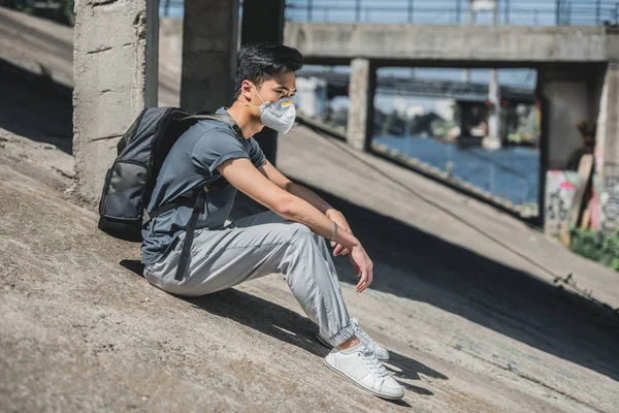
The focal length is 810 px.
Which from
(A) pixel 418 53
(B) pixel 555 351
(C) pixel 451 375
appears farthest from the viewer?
(A) pixel 418 53

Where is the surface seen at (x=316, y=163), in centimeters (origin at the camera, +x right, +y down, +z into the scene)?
(14, -91, 1708)

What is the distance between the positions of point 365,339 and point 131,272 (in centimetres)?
142

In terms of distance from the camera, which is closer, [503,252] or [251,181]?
[251,181]

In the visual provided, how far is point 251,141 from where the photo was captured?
4.66 m

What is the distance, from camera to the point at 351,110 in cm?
2209

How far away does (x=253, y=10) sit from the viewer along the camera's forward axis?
413 inches

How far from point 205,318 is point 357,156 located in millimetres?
15951

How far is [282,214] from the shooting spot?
13.3 feet

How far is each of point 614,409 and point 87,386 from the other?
442 centimetres

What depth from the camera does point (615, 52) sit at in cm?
1855

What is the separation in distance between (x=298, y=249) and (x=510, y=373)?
109 inches

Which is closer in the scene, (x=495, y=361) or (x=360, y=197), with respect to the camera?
(x=495, y=361)

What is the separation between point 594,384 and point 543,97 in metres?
13.9

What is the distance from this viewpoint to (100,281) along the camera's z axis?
4395 mm

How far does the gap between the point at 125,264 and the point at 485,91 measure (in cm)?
5854

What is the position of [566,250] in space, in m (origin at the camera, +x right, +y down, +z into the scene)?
(5.80, 0.99, 18.14)

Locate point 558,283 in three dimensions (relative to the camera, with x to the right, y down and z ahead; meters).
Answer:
(4.04, 1.25, 13.07)

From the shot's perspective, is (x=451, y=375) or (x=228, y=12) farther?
(x=228, y=12)

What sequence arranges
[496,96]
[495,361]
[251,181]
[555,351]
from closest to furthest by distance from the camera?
[251,181]
[495,361]
[555,351]
[496,96]

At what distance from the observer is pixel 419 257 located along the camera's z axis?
10828 mm

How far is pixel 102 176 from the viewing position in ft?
19.7

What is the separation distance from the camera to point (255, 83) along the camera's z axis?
4.42 m
